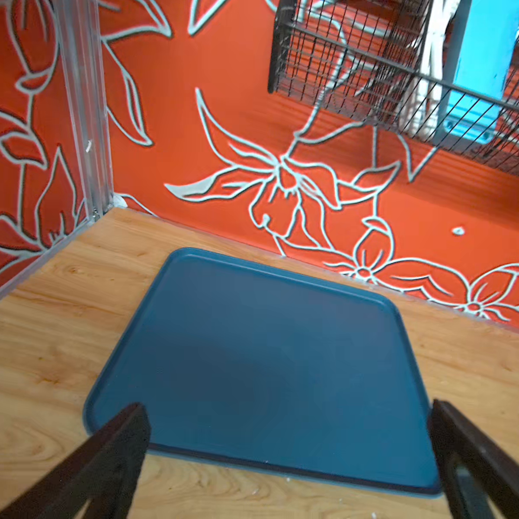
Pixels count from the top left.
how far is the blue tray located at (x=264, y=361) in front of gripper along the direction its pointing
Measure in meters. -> The blue tray located at (x=264, y=361) is 0.206 metres ahead.
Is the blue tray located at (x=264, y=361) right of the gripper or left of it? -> Hmm, left.
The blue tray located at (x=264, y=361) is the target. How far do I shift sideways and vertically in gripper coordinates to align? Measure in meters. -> The sideways and vertical offset from the gripper's axis to the blue tray located at (x=264, y=361) is 0.026 metres to the left and 0.193 metres down.
